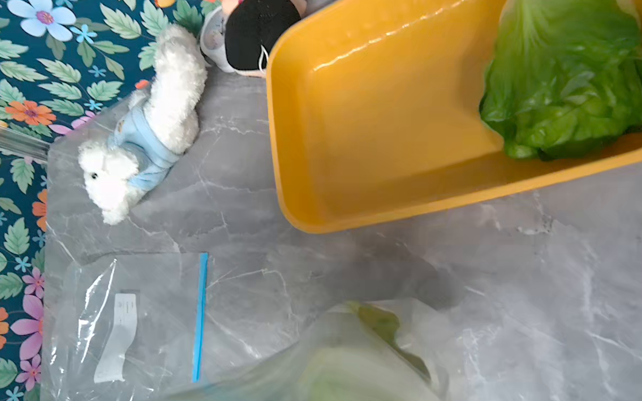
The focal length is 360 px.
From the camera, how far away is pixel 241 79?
1.861ft

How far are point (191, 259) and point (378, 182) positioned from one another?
0.303 m

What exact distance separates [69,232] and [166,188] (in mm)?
285

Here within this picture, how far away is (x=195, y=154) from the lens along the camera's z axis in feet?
1.899

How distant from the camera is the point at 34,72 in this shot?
0.599 m

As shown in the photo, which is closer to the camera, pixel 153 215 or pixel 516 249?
pixel 516 249

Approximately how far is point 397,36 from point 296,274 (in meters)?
0.299

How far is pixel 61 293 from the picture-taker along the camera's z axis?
66.1cm

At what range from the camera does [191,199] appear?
0.562 meters

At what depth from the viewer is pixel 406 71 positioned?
0.453 meters

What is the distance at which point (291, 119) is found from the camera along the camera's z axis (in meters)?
0.476

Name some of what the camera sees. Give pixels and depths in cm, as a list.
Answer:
- yellow rectangular plastic tray (381, 123): 45.5 cm

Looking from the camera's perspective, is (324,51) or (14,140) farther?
(14,140)

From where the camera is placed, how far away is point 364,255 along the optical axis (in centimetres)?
43.4

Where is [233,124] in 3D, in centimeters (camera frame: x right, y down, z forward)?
(-13.8, -11.1, 55.7)

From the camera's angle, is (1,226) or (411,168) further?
(1,226)

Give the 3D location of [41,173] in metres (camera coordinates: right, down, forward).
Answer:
(-0.685, -0.064, 0.800)

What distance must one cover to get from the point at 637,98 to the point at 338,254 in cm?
28.6
